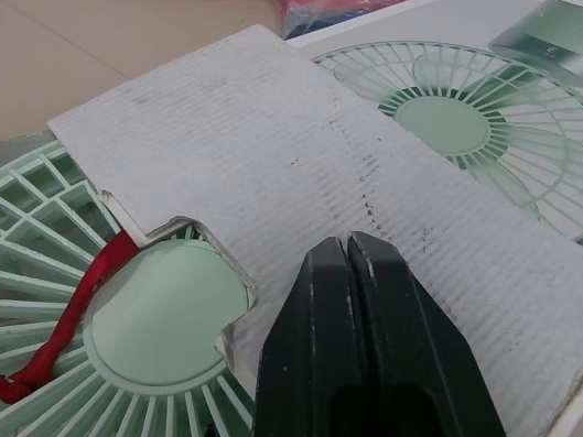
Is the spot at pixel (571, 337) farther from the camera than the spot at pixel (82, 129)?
No.
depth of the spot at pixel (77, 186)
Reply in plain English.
Around 0.129 m.
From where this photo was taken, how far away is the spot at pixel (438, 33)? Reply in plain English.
Roughly 0.181 m from the viewpoint.
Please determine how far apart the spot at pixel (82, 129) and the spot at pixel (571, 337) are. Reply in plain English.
That's roughly 0.138 m.
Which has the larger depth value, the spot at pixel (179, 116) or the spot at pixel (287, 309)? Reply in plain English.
My answer is the spot at pixel (179, 116).
